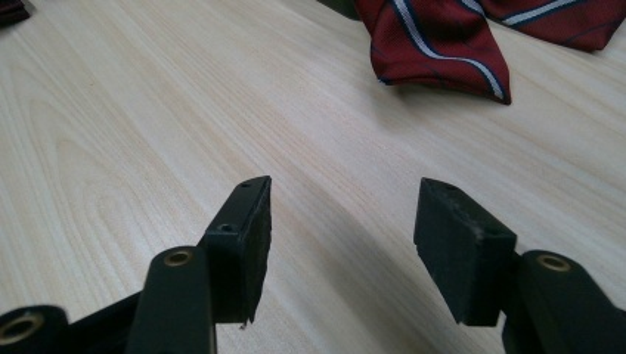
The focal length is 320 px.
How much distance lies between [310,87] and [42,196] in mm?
152

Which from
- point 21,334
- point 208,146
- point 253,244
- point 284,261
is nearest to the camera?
point 21,334

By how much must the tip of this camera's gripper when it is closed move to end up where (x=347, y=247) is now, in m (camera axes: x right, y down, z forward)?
(0.005, 0.022, 0.019)

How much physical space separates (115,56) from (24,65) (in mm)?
69

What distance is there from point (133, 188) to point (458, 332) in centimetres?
15.6

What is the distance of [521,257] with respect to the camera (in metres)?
0.067

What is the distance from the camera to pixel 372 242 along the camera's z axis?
13.0 centimetres

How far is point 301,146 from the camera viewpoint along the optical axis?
152 millimetres

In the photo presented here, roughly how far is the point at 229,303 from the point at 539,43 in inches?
6.81

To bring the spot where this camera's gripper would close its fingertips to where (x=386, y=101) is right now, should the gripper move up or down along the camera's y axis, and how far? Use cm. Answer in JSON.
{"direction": "up", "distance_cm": 4.3}

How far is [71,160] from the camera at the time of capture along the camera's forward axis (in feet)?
0.568

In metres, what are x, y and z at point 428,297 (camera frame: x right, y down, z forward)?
(0.043, 0.045, 0.119)

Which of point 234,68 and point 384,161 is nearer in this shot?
point 384,161

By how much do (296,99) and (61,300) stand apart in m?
0.143

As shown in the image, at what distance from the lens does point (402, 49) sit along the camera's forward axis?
14.3cm

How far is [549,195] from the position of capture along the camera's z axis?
0.407ft

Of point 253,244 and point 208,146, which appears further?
point 208,146

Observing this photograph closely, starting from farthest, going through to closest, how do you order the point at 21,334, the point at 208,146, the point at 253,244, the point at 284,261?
the point at 208,146
the point at 284,261
the point at 253,244
the point at 21,334

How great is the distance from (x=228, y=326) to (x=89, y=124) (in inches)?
5.49

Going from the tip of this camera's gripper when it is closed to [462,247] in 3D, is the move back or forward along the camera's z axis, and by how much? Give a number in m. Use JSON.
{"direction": "back", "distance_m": 0.040}

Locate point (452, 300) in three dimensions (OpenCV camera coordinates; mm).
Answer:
(34, 30, 78)

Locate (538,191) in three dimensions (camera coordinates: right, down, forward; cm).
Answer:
(8.9, 0.6, 12.6)

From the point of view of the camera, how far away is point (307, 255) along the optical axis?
0.133 m

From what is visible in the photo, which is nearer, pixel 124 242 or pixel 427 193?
pixel 427 193

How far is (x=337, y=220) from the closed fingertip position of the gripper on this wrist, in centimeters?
2.6

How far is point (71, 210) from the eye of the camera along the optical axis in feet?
0.528

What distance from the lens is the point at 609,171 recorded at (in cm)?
12.4
